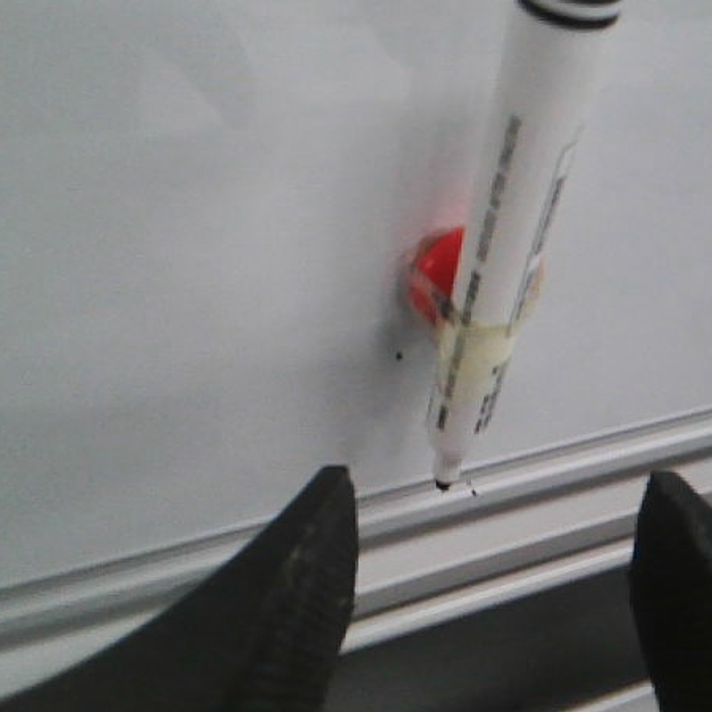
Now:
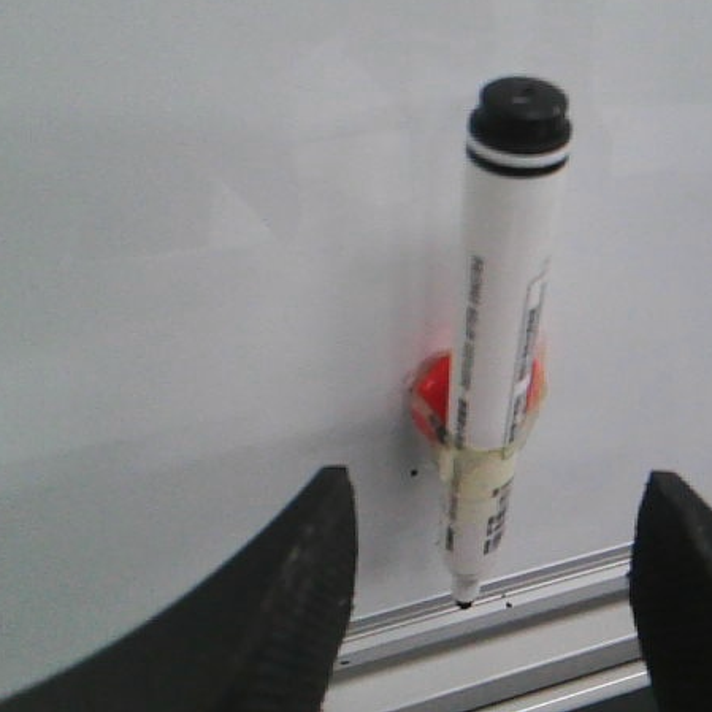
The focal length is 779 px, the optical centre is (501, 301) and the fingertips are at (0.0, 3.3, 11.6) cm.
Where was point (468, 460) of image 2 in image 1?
[473, 336]
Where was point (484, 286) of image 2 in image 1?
[517, 150]
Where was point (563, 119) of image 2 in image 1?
out of view
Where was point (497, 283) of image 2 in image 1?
[531, 146]
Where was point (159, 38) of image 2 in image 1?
out of view
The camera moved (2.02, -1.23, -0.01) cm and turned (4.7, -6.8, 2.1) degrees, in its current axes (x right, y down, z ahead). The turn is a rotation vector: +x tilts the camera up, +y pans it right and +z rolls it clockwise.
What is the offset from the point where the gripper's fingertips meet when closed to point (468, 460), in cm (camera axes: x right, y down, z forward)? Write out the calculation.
Same point in image 1: (473, 336)
Lens distortion: small
Corrected for the turn = (473, 336) rotated by (-4.7, 6.8, -2.1) degrees = (568, 400)
Disparity in x = 568 - 468 = 100 px
Pixels from centre = 568 - 501 = 67 px
Depth = (focal length * move right - pixels from centre * move ahead) / disparity = (779 * 2.02 - 67 * (-0.01)) / 100 = (1573.58 - (-0.67)) / 100 = 1574.25 / 100 = 15.7 cm
Right of the camera = (x - centre x) * depth / focal length = (468 - 501) * 15.7 / 779 = -0.7 cm
Down from the camera = (y - centre y) * depth / focal length = (460 - 301) * 15.7 / 779 = 3.2 cm
From the fingertips = (right, down, depth) - fingertips = (-0.7, 3.2, 15.7) - (0.0, 3.3, 11.6) = (-0.7, -0.1, 4.1) cm
Is that point where the fingertips would close? no
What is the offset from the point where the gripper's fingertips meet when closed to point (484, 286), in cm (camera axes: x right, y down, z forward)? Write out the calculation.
Same point in image 1: (517, 150)
Lens distortion: small
Corrected for the turn = (517, 150) rotated by (-4.7, 6.8, -2.1) degrees = (605, 212)
Disparity in x = 605 - 484 = 121 px
Pixels from centre = 605 - 501 = 104 px
Depth = (focal length * move right - pixels from centre * move ahead) / disparity = (779 * 2.02 - 104 * (-0.01)) / 121 = (1573.58 - (-1.04)) / 121 = 1574.62 / 121 = 13.0 cm
Right of the camera = (x - centre x) * depth / focal length = (484 - 501) * 13.0 / 779 = -0.3 cm
Down from the camera = (y - centre y) * depth / focal length = (286 - 301) * 13.0 / 779 = -0.3 cm
From the fingertips = (right, down, depth) - fingertips = (-0.3, -0.3, 13.0) - (0.0, 3.3, 11.6) = (-0.3, -3.6, 1.4) cm
Is that point where the fingertips would close? no
